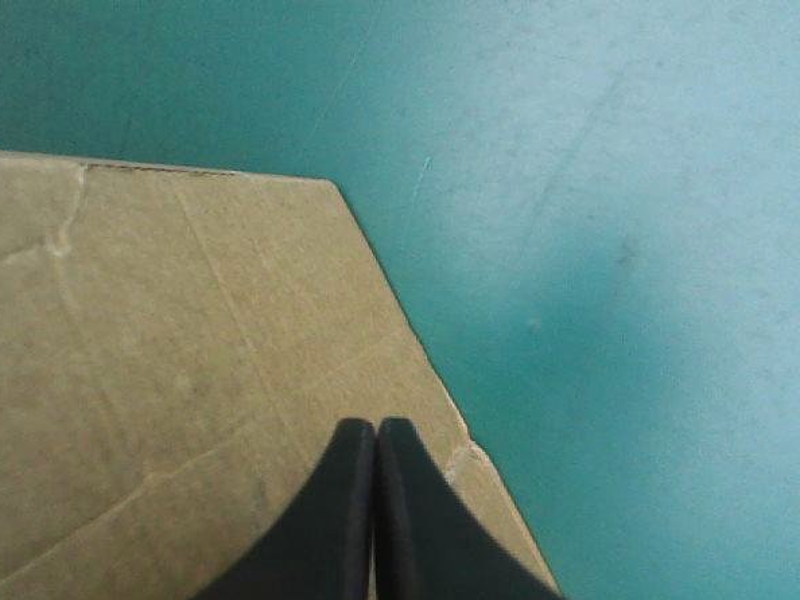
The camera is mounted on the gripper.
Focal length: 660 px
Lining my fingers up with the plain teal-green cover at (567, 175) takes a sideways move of 6.4 centimetres right.
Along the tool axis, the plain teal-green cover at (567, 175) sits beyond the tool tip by 11.5 centimetres.
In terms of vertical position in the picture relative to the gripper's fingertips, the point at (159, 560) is further down.
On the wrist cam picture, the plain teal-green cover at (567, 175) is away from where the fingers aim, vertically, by 3.2 centimetres up.
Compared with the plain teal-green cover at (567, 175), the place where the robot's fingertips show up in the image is lower.
